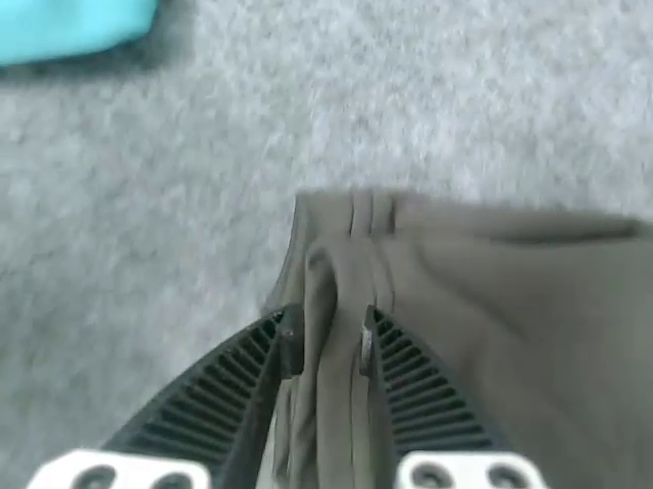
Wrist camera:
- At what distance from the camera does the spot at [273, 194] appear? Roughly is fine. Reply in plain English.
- I'd say 18cm.
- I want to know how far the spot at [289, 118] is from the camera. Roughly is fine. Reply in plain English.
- Looks like 18cm.
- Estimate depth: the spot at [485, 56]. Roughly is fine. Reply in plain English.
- Close to 19cm.
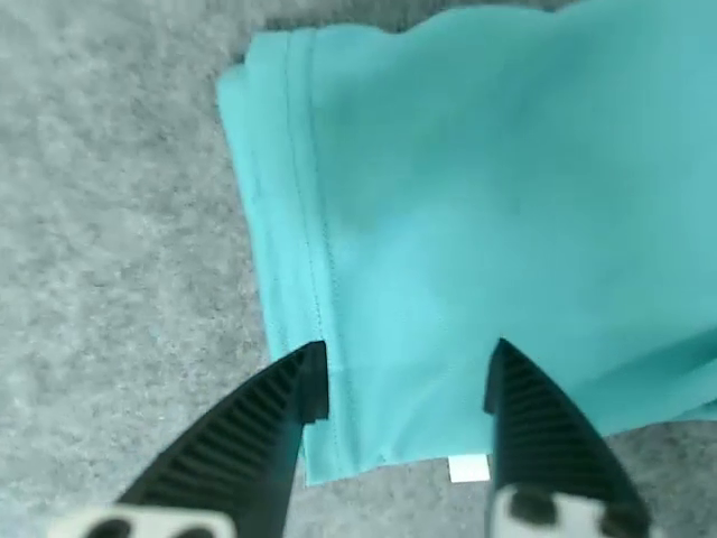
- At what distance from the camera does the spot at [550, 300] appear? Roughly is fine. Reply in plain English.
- I'd say 16cm.
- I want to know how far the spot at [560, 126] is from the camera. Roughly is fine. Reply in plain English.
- Looks like 15cm.
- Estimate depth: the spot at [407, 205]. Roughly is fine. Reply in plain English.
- Close to 15cm.
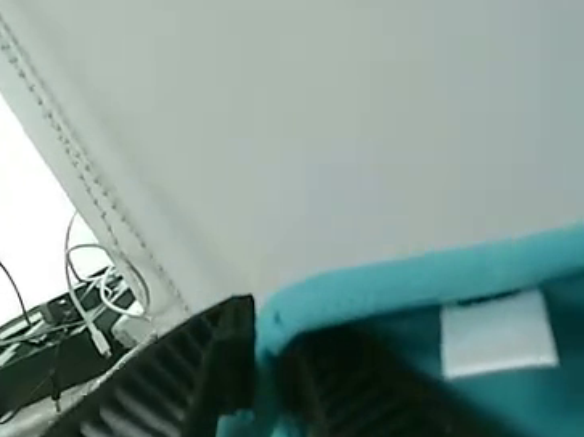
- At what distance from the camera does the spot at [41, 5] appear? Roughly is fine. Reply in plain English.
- I'd say 51cm.
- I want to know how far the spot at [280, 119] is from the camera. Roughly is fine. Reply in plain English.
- Looks like 51cm.
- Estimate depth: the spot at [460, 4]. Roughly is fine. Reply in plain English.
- Close to 47cm.
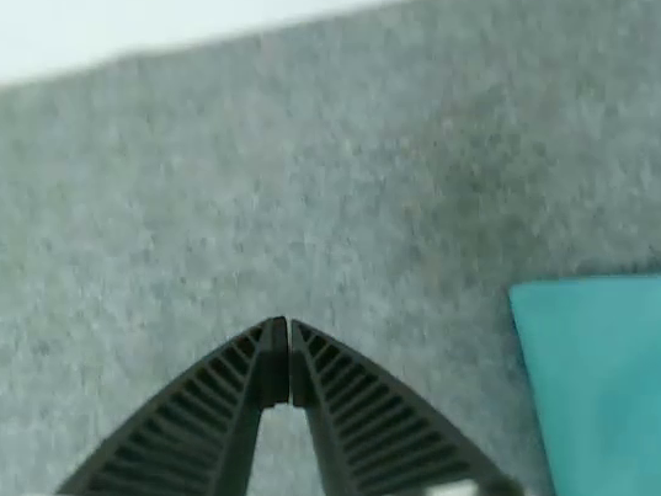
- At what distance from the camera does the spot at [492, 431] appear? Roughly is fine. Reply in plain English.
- I'd say 27cm.
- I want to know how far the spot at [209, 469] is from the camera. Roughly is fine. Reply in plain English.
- Looks like 9cm.
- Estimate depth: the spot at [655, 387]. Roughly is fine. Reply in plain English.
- Close to 27cm.
